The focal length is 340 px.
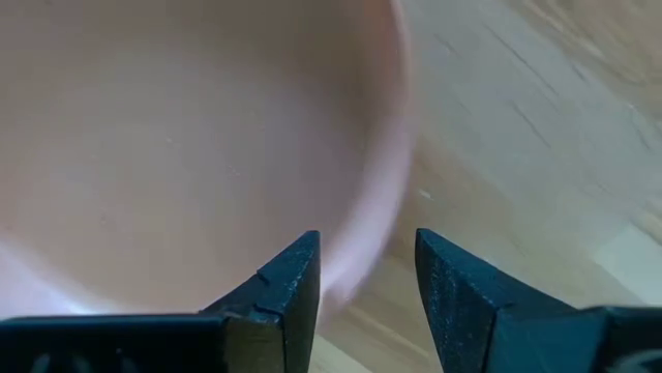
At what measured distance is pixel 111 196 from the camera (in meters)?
0.132

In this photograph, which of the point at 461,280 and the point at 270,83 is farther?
the point at 270,83

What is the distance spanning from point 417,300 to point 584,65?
0.097 meters

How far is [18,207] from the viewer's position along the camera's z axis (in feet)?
0.455

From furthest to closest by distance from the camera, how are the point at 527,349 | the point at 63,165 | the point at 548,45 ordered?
the point at 63,165 > the point at 548,45 > the point at 527,349

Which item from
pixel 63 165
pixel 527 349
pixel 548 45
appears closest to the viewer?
pixel 527 349

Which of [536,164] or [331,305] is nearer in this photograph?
[536,164]

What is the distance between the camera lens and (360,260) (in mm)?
116

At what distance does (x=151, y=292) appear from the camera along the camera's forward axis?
14.1 cm

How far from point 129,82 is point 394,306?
0.129 metres

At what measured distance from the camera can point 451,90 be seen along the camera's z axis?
4.30 inches

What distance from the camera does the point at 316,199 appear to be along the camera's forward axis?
4.85 inches

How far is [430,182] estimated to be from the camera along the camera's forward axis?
0.385ft

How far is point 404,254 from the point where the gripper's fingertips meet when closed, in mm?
23

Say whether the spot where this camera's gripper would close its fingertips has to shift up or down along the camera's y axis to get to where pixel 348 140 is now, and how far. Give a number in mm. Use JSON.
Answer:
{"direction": "up", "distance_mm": 35}

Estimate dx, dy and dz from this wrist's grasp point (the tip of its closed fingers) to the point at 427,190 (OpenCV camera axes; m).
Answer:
(0.022, -0.018, 0.009)

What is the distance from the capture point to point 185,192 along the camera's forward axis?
0.421 ft

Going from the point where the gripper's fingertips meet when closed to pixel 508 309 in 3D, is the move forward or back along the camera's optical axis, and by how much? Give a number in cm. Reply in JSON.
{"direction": "back", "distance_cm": 5.0}

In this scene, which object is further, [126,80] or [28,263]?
[28,263]

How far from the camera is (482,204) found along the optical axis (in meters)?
0.117

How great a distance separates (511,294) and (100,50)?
0.484 feet

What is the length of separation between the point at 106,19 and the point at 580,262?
0.189 metres

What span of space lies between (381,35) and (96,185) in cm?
12.2

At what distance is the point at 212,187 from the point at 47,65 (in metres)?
0.075

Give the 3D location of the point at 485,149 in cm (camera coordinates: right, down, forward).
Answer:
(5.0, -1.3, 11.3)

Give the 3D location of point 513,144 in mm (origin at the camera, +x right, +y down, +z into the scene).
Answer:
(59, -14, 111)

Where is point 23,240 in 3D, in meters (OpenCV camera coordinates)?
(-0.134, 0.023, 0.142)
